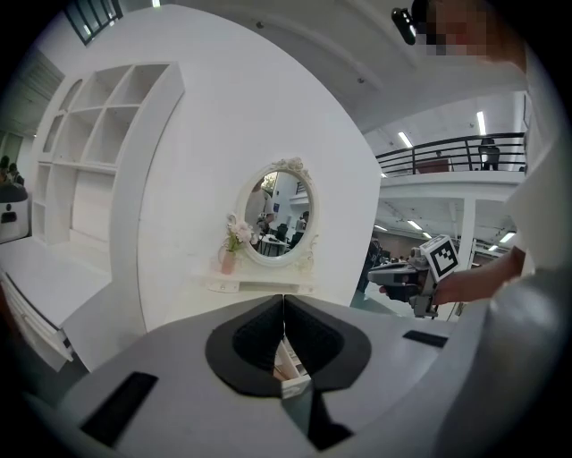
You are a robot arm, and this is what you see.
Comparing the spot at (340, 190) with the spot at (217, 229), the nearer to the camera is the spot at (217, 229).
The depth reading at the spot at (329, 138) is 93 cm.
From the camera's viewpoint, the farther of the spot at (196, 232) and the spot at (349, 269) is the spot at (349, 269).
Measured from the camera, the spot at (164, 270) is 64 cm away.
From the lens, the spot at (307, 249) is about 95 cm away.
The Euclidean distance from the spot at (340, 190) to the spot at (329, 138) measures 44 cm.
